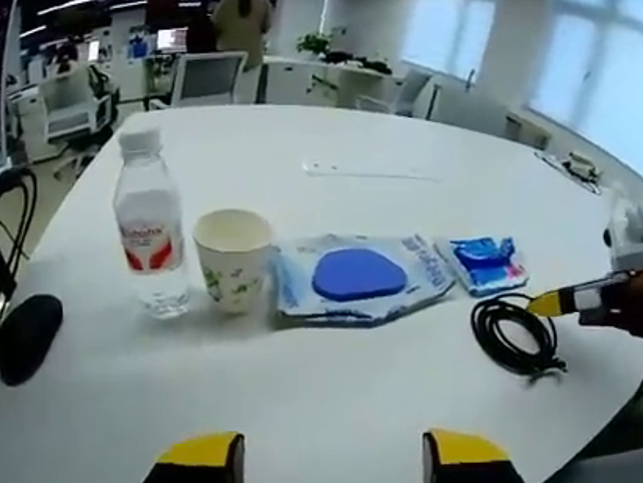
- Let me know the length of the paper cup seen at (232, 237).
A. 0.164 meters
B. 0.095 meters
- B
